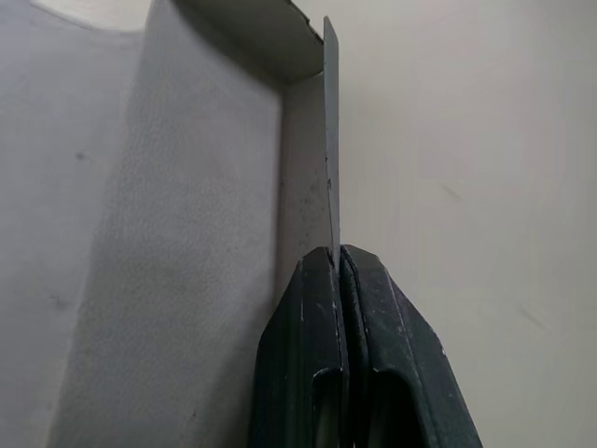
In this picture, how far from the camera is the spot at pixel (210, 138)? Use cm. 10.7cm
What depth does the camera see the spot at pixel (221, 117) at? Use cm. 11.2cm
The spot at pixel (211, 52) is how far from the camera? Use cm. 11.9cm
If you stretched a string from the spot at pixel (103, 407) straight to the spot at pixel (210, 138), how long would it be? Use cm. 7.2cm
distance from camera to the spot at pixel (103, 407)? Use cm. 7.1cm
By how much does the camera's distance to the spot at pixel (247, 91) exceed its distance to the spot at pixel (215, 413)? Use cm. 3.9cm
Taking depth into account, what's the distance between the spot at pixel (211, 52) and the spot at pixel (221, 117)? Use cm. 2.5cm
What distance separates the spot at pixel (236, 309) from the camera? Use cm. 9.2cm
